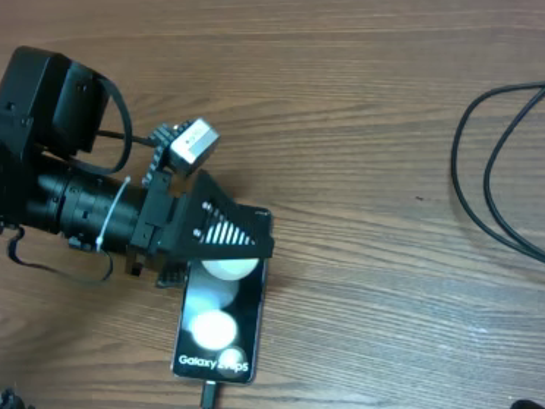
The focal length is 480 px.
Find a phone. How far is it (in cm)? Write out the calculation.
Location: (223, 302)
Endpoints: (182, 313), (259, 323)
Size in pixels = sqrt((259 - 182)^2 + (323 - 313)^2) = 78 px
Physical size: about 7.0 cm
Depth = focal length * physical size / size in pixels = 480 * 7.0 / 78 = 43.1 cm
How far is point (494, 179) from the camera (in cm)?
42.5
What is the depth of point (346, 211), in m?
0.449
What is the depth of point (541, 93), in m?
0.441
